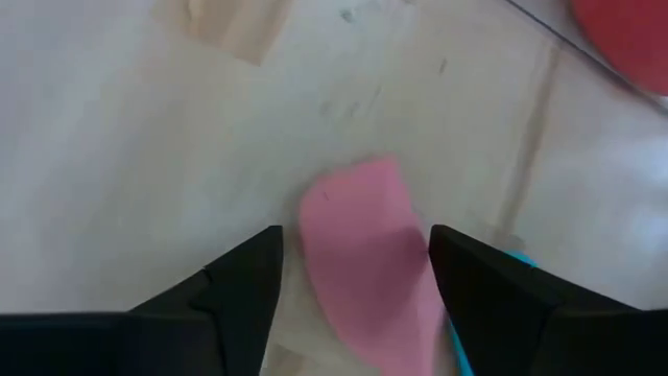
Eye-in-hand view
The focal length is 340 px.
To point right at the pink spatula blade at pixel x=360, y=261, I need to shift 0.1 inches to the left and 0.2 inches down.
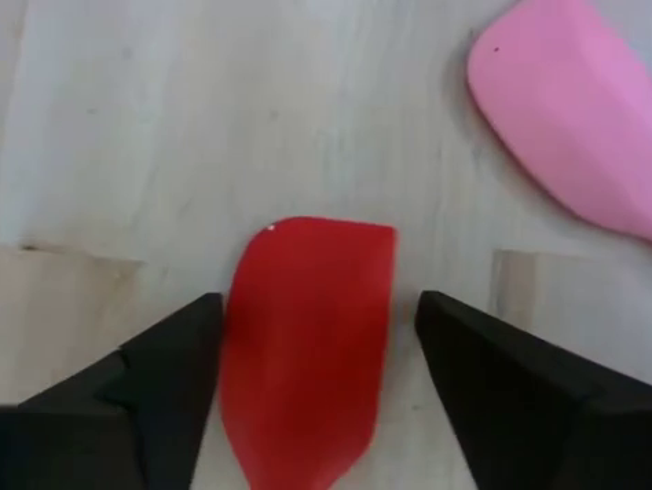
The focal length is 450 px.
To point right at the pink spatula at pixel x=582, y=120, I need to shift 2.1 inches to the right and 1.8 inches up.
